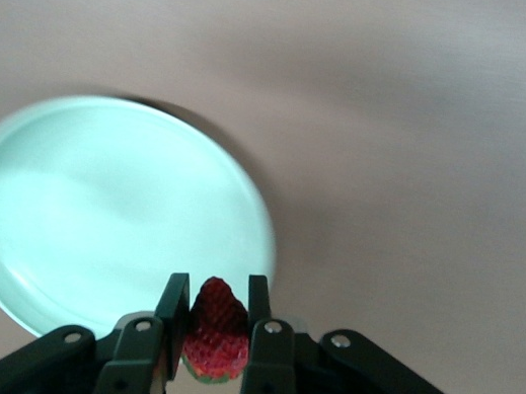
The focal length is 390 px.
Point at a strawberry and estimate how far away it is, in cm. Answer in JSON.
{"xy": [216, 331], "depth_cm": 14.1}
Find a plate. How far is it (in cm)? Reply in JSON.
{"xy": [36, 210], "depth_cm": 26.6}
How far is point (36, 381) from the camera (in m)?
0.094
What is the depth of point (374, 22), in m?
0.222
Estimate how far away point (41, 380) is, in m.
0.095
